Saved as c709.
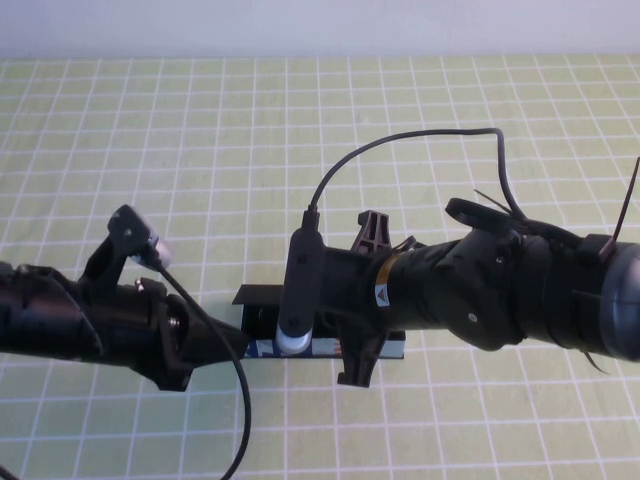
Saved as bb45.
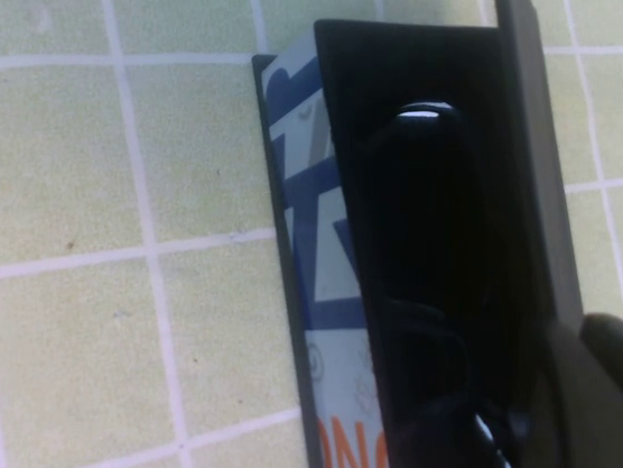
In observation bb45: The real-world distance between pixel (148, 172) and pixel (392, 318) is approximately 7.1 centimetres.
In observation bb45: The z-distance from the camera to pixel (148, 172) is 17.1 centimetres.
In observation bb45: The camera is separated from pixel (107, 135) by 16.7 centimetres.
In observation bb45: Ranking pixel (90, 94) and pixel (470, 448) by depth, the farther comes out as pixel (90, 94).
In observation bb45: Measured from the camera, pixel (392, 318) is 15.4 centimetres away.
